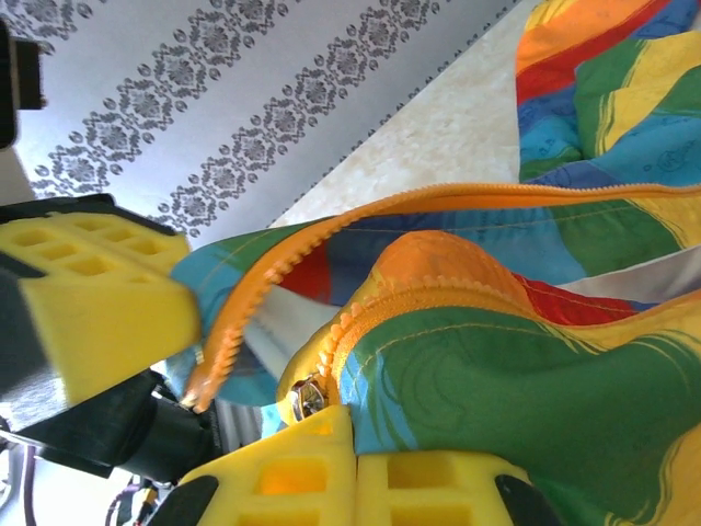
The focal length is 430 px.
> How long would a straight line from the point at <131, 243> to the metal zipper slider near <308, 395> be? Roughly is fine. Answer in a sentence.
I'd say 3 in.
> Is the point at <84, 323> nearer the camera than the point at <506, 111> is? Answer yes or no.
Yes.
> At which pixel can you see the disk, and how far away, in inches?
I can't tell, because I don't see any disk.
> From the viewpoint of this shot, is the point at <504, 336> under 5 in away? Answer yes or no.
Yes.
